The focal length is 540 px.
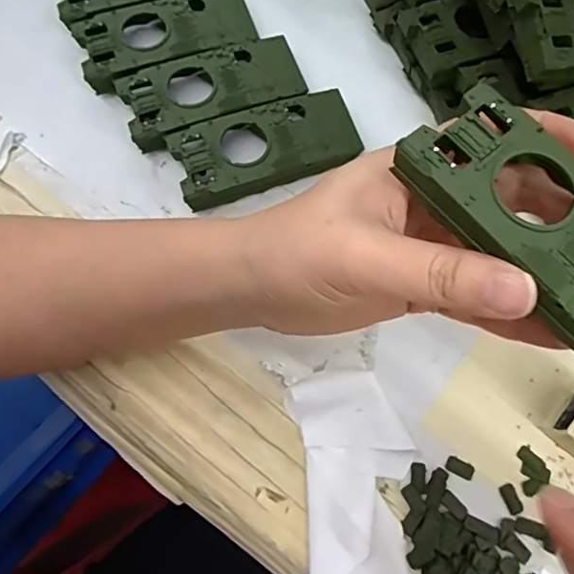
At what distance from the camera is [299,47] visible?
333mm

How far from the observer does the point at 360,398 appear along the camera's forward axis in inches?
10.53

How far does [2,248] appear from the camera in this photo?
0.26 metres

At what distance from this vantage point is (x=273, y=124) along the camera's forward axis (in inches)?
12.21

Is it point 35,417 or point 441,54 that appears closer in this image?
point 441,54

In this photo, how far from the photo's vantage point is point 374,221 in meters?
0.18

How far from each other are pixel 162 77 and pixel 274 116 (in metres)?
0.07

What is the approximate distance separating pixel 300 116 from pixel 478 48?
0.358 ft

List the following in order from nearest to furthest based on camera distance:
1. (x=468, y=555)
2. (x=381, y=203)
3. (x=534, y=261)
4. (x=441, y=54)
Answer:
(x=534, y=261), (x=381, y=203), (x=468, y=555), (x=441, y=54)

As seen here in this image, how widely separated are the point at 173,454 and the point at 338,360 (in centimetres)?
9.3

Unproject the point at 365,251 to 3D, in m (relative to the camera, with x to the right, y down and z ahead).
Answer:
(0.026, -0.011, 0.169)

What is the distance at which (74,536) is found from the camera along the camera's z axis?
0.66 m

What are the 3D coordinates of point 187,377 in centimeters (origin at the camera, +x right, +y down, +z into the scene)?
(-4.9, 4.6, 29.1)

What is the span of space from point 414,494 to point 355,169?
16.8 centimetres

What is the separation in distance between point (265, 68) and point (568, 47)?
17.3 cm

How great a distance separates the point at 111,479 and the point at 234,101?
1.626 ft

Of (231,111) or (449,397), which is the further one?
(231,111)

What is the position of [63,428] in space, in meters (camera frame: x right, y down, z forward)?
(-0.145, 0.092, 0.393)

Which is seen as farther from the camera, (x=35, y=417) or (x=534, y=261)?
(x=35, y=417)

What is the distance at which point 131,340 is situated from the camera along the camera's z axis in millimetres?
260

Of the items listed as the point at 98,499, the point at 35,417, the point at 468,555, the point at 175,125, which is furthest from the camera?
the point at 98,499

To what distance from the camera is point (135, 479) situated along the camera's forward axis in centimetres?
67.5

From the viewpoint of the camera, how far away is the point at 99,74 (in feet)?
1.08
